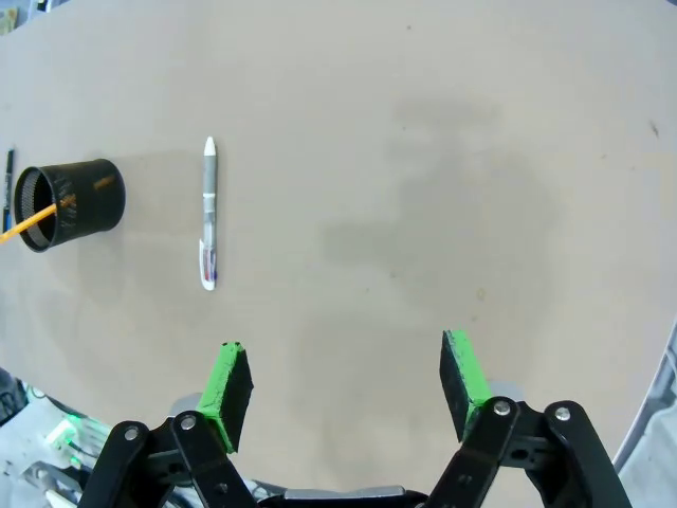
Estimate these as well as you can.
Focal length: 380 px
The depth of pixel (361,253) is 12.9 in.
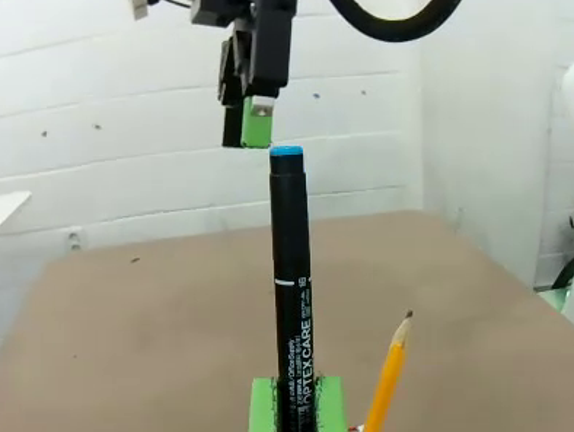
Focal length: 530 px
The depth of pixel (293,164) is 5.0 in.
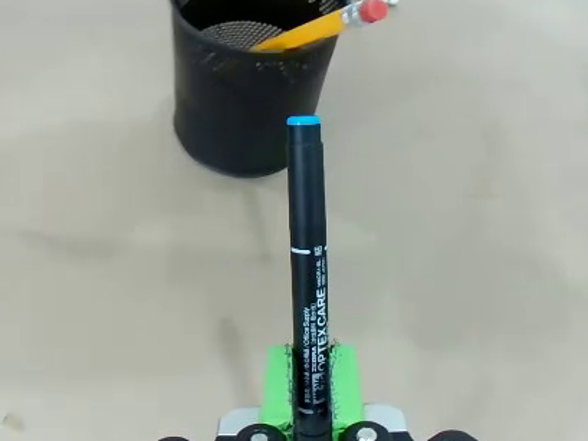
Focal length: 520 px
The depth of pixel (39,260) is 9.6 in.
